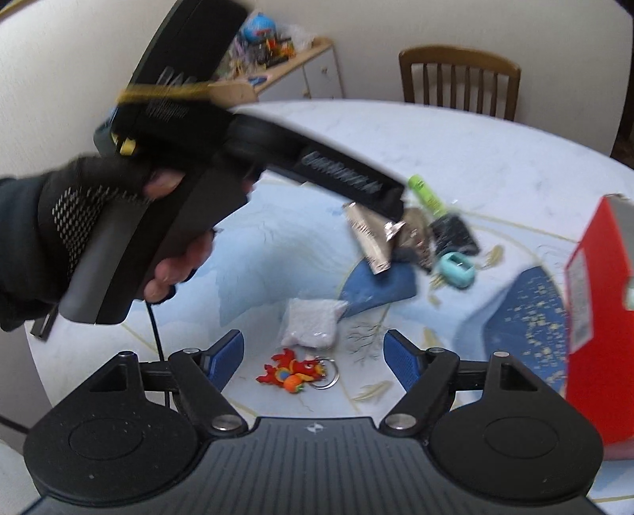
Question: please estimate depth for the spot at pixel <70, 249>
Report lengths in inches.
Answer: 4.3 in

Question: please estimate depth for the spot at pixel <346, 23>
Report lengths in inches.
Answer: 35.4 in

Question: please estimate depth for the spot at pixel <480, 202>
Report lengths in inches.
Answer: 13.0 in

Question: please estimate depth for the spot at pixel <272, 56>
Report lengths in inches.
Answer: 35.2 in

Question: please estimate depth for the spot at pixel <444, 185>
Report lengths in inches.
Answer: 14.2 in

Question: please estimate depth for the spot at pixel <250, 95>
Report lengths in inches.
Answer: 27.6 in

